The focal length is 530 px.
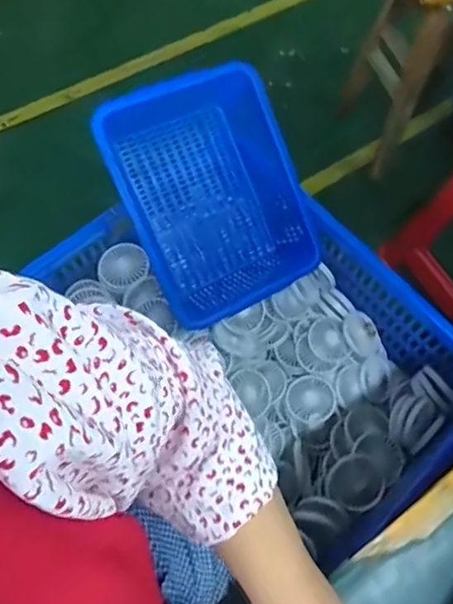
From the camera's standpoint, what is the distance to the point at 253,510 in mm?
370

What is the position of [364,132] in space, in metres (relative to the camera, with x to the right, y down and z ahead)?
(0.357, -0.439, 1.307)

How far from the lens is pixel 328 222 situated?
0.93 metres

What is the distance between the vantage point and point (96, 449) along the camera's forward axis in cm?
21.3

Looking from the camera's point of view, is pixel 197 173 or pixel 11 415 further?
pixel 197 173

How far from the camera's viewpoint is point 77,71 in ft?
5.46

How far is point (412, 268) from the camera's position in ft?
3.77

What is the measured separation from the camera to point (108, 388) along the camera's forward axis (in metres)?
0.27

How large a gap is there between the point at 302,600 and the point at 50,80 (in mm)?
1693

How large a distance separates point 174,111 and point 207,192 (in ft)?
0.51

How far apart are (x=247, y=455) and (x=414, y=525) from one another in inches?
6.12

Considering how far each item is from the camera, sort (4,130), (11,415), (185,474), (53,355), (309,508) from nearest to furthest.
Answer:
(11,415) < (53,355) < (185,474) < (309,508) < (4,130)

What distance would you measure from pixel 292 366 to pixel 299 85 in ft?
2.83

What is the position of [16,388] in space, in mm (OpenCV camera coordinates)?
(-65, 27, 174)

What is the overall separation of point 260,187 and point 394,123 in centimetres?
45.6

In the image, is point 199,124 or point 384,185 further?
point 384,185

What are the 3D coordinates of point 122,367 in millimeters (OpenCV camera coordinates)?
(-51, 32, 271)

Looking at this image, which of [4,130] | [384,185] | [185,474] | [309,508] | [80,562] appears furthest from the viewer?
[384,185]

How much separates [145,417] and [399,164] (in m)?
1.43

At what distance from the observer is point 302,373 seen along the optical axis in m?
1.00

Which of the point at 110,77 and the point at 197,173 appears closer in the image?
the point at 197,173

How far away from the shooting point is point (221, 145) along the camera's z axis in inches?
36.79

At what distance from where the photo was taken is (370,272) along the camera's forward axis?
0.91 metres
